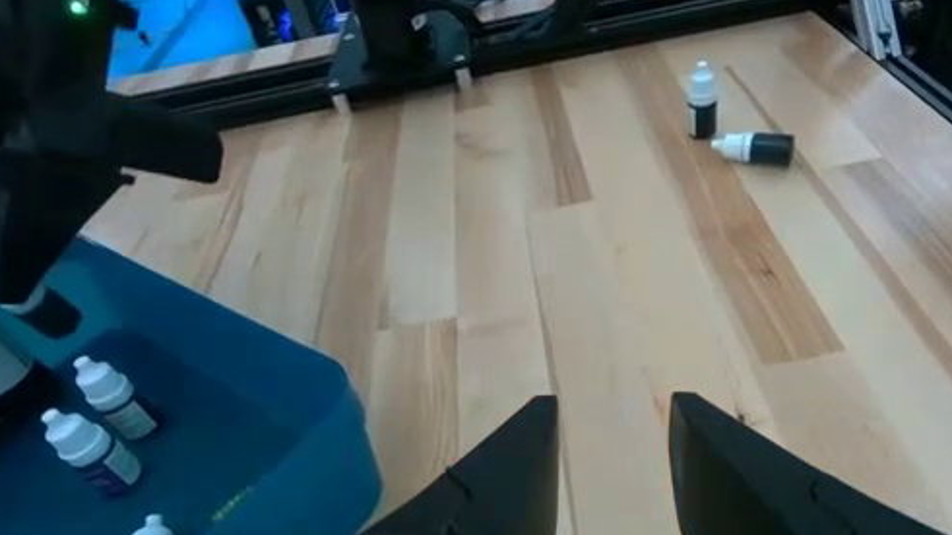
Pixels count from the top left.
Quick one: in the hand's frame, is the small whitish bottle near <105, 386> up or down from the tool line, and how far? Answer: You'd move 73 millimetres down.
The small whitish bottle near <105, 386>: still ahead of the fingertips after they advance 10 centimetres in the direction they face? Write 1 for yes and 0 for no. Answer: 1
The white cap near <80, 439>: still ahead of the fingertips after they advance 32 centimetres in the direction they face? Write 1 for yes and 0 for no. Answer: 0
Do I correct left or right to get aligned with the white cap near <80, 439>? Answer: That's left.
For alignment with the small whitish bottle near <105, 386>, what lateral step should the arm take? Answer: That's 220 millimetres left.
